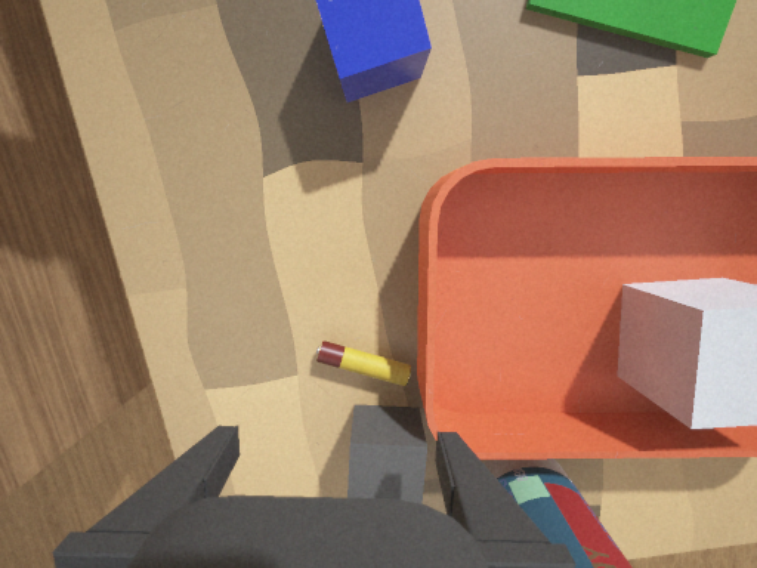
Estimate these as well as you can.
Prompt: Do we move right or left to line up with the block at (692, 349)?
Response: I'm going with right.

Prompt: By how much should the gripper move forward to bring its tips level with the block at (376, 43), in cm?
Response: Close to 3.1 cm.

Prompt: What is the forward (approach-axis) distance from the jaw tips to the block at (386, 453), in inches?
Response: 1.1 in.

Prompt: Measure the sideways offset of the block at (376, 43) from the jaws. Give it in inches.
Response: My estimate is 0.5 in to the right.

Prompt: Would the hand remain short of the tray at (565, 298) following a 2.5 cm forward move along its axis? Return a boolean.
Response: true

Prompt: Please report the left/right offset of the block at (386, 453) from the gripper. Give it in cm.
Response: Roughly 1.7 cm to the right.

